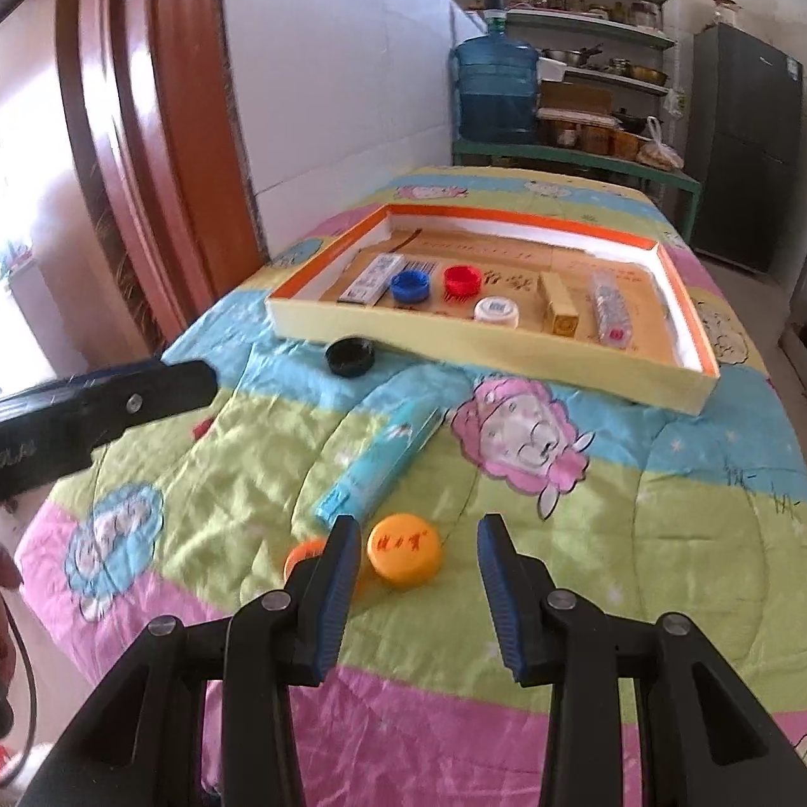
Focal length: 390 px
Prompt: A shout from the camera bounces off each object. Which of the blue cap at column 410, row 289 or the orange cap at column 402, row 547 sends its echo back quicker?
Response: the orange cap

Prompt: With focus locked on the blue cap at column 410, row 289, does the orange cap at column 402, row 547 sit behind the focus or in front of the focus?
Response: in front of the focus

